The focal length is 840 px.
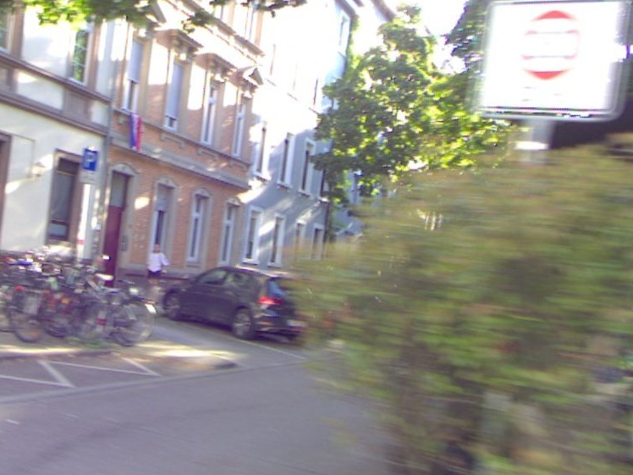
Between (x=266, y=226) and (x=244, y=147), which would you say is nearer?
(x=244, y=147)

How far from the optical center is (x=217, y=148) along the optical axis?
28.0 m

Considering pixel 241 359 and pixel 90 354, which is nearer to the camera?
pixel 90 354

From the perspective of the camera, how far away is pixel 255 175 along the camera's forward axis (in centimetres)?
3118

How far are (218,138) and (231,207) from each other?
2948 millimetres

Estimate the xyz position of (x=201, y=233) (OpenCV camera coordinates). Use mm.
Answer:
(-3838, -151, 27850)

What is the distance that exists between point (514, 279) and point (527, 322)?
479mm

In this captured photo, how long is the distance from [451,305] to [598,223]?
3.54ft

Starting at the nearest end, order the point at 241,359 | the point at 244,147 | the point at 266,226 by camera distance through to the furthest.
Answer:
the point at 241,359
the point at 244,147
the point at 266,226

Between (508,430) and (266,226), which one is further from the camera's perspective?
(266,226)

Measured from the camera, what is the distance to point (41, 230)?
1912 cm

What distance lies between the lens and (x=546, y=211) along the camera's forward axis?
3747 mm

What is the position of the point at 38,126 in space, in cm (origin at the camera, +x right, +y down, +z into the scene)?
(-641, -251, 1865)

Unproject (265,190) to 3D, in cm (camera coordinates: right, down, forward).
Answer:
(-201, -172, 3233)

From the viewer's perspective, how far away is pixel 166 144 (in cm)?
2459

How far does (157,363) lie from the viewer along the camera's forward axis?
11768mm

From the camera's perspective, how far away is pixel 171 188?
25.1 meters

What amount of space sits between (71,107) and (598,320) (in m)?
18.0

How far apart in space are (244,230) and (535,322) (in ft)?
88.1

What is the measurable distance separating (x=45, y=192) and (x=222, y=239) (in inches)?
415

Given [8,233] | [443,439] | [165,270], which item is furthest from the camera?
[165,270]

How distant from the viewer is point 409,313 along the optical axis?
15.1ft

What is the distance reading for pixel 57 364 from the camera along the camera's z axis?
32.6 ft
